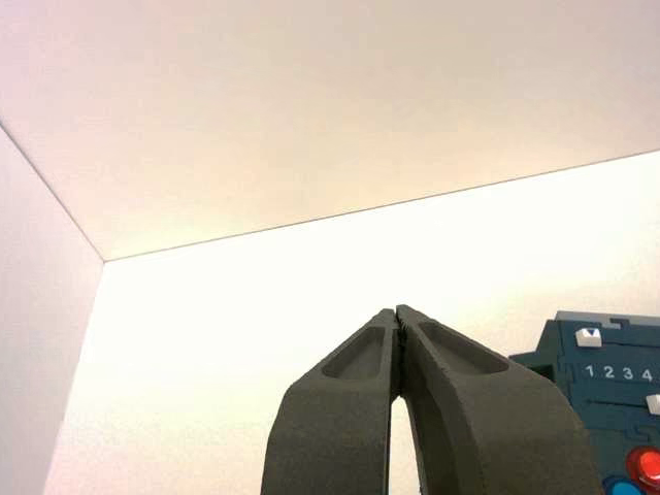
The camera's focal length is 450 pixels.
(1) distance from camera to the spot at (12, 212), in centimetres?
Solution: 50.8cm
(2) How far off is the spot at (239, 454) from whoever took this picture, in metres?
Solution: 0.451m
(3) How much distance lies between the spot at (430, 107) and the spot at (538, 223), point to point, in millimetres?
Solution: 217mm
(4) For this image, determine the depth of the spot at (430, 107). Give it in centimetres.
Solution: 55.3cm
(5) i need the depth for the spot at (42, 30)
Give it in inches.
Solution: 17.8in
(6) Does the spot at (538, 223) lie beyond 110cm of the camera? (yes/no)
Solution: no
